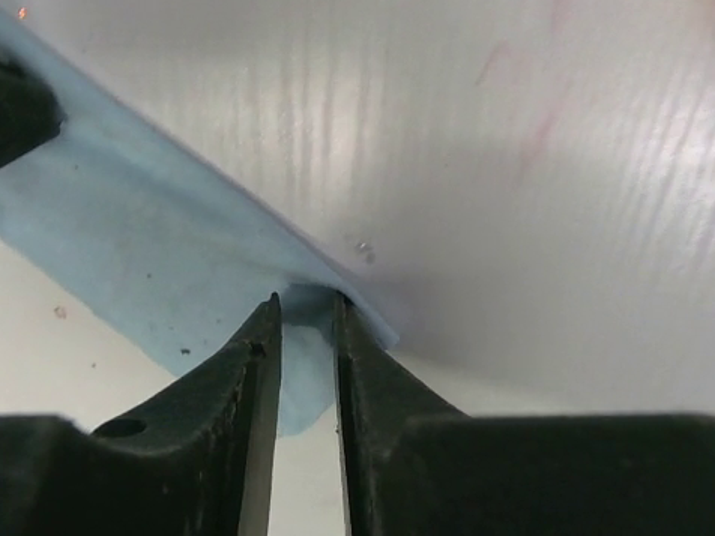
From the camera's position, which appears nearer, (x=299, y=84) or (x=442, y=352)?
(x=299, y=84)

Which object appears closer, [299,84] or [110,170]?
[299,84]

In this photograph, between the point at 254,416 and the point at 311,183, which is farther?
the point at 311,183

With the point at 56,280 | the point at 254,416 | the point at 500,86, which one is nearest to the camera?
the point at 254,416

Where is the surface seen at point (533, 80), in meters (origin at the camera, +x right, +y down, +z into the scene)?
(0.034, -0.036, 0.113)

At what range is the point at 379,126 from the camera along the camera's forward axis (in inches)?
4.95

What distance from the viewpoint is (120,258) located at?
16.5 cm

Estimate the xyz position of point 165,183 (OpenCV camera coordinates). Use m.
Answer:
(-0.049, -0.022, 0.148)

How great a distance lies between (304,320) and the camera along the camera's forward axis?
0.156 metres

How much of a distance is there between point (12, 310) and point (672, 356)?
192 mm

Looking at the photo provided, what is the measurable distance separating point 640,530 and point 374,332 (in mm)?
120

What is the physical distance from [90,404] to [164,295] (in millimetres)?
65

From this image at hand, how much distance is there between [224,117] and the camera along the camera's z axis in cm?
13.5

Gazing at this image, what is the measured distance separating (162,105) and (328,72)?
0.043 meters

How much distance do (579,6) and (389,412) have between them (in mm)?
79

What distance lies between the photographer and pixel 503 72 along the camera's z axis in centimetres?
11.3

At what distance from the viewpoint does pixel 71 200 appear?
0.160 metres

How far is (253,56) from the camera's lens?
126 mm

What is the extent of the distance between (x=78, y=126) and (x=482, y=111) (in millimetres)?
102

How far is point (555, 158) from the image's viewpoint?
119mm

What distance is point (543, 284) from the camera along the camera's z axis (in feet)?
0.436

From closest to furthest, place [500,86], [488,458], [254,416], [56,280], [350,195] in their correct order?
[488,458], [254,416], [500,86], [350,195], [56,280]

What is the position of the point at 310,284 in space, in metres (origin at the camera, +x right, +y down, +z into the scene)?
(-0.012, 0.004, 0.150)
